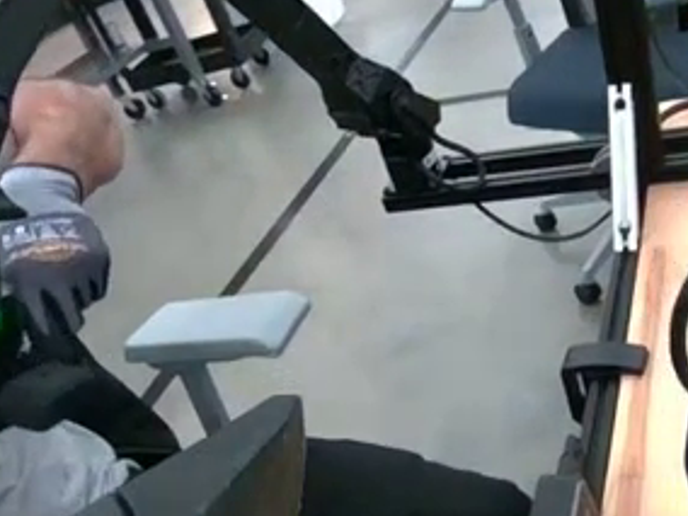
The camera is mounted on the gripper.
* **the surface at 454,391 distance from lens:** 1.94 metres
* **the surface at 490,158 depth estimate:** 0.88 metres
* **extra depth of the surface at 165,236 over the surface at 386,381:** 1.32 metres
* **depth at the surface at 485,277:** 2.31 metres
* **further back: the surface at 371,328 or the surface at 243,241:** the surface at 243,241
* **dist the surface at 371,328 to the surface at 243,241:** 0.96 metres
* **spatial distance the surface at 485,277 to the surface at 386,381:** 0.47 metres
